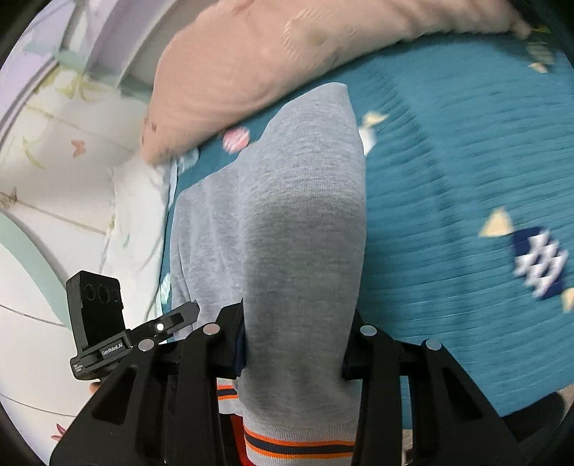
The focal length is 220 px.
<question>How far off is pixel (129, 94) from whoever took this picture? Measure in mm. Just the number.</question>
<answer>744</answer>
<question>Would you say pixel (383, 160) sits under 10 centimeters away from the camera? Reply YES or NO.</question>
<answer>NO</answer>
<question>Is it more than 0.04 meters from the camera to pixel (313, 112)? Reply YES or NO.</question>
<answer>YES</answer>
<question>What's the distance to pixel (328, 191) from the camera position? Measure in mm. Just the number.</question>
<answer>79</answer>
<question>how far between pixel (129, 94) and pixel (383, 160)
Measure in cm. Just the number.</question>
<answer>123.1</answer>
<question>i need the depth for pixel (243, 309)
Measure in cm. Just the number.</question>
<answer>9.5</answer>
